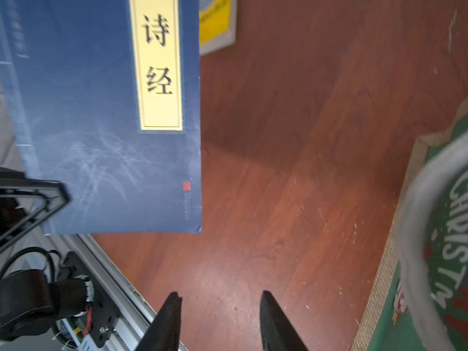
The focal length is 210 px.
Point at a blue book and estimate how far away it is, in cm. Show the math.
Location: (98, 64)
Opposite edges: (10, 117), (199, 115)
Apparent size = √((199 - 10)² + (117 - 115)²) = 189 px
Actual size ≈ 13.7 cm
Depth = focal length · actual size / apparent size = 210 · 13.7 / 189 = 15.2 cm
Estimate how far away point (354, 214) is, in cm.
26.3
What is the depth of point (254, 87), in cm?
35.9
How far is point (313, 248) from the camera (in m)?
0.275
